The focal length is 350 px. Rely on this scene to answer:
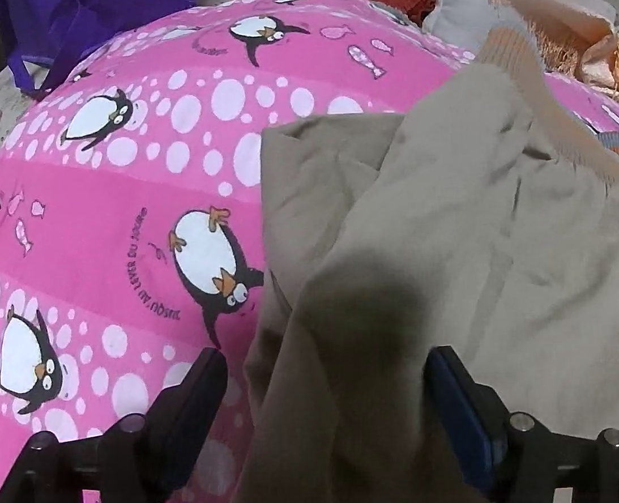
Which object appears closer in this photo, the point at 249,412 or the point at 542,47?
the point at 249,412

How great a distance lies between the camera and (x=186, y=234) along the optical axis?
0.150 meters

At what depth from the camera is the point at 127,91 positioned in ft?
0.567

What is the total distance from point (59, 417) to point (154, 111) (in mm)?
157

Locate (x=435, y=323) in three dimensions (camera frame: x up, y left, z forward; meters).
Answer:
(-0.024, -0.041, 0.107)

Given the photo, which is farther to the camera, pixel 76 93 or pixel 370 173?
pixel 76 93

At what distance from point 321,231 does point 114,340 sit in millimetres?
102

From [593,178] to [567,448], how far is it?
5.05 inches

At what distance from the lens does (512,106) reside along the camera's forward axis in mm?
114

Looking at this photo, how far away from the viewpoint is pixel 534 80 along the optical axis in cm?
12.3

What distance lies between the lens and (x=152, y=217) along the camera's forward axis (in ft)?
0.495

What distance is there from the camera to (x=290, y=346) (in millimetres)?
98

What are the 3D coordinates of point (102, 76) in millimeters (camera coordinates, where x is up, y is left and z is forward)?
(131, 155, 202)

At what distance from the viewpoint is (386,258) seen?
4.06 inches

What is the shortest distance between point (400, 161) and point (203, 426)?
4.08 inches

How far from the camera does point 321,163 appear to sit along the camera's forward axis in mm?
117

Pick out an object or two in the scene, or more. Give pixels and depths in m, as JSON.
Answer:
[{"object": "pink penguin bedspread", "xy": [90, 231], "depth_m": 0.149}, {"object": "beige zip-up jacket", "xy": [486, 288], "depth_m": 0.118}]

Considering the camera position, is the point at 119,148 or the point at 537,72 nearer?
the point at 537,72
